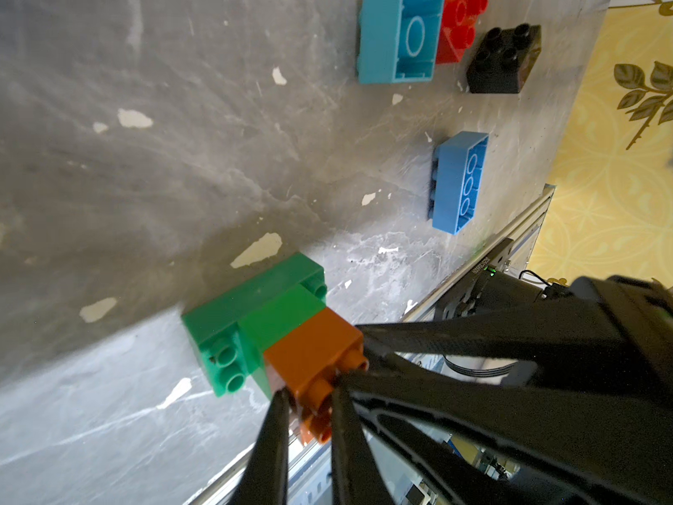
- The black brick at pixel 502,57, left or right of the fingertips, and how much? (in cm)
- Right 12.5 centimetres.
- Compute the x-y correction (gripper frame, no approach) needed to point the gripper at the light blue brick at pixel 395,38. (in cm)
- Right 3.5 centimetres / up 10.6 centimetres.
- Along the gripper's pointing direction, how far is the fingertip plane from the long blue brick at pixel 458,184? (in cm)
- Around 13.0 centimetres.
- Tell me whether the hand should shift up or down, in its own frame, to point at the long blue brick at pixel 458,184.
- Up.
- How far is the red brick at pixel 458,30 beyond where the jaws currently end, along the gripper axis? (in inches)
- Around 4.1 inches.
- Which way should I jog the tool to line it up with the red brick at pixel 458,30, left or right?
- Right.
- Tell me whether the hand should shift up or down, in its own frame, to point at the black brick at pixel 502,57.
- Up.
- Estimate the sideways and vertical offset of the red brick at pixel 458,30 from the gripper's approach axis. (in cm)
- Right 7.6 centimetres / up 11.4 centimetres.
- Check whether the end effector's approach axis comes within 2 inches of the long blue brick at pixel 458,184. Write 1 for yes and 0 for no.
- 0
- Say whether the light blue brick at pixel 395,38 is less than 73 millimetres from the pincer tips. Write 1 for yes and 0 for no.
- 0
